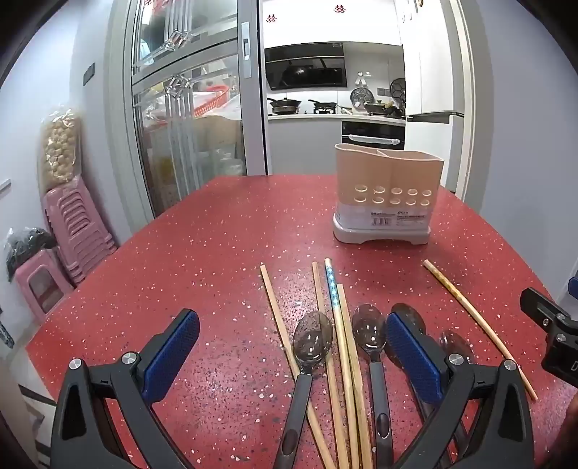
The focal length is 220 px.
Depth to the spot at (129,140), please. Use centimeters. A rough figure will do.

77 cm.

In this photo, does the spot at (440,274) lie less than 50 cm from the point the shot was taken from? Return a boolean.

True

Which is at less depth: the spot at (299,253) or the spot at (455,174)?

The spot at (299,253).

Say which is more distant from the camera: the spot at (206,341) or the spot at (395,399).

The spot at (206,341).

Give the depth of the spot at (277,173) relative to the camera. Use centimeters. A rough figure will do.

218 cm.

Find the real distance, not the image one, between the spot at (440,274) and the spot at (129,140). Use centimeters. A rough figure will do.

123 cm.

